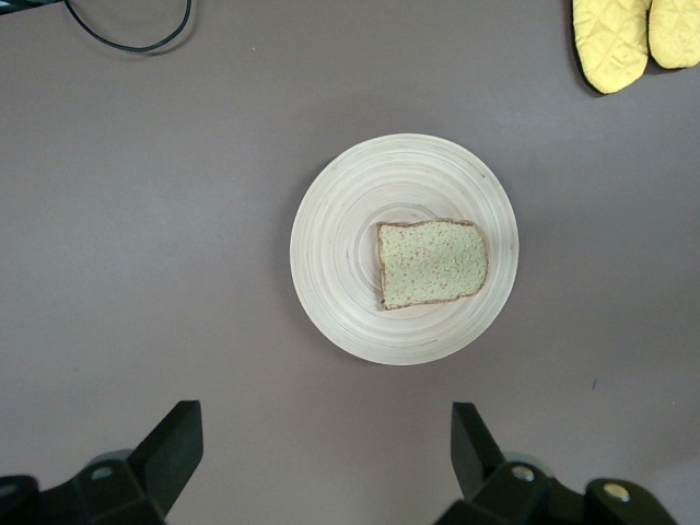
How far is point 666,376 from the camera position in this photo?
2.138ft

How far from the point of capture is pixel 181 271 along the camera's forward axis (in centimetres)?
56.7

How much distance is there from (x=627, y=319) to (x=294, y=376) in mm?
502

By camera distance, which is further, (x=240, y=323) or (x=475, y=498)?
(x=240, y=323)

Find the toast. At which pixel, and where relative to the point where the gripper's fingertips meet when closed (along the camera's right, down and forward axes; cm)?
(432, 264), offset (11.5, -6.6, 39.6)

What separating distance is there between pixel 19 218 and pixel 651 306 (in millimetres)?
892

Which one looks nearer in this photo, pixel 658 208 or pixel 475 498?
pixel 475 498

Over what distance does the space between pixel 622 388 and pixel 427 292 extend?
0.363m

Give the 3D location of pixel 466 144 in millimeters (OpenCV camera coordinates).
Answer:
(155, -168, 581)

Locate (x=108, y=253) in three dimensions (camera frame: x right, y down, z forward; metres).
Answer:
(-0.322, -0.018, 0.555)

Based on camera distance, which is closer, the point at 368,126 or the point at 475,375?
the point at 368,126

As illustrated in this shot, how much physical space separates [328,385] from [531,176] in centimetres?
41.2

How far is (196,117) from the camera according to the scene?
1.779 feet

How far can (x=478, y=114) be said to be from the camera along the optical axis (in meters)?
0.575

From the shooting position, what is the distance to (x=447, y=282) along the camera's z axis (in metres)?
0.563

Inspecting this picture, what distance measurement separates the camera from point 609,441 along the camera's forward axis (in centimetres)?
65.8

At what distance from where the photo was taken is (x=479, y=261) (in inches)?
21.99

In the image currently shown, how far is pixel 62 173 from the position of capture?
537 millimetres
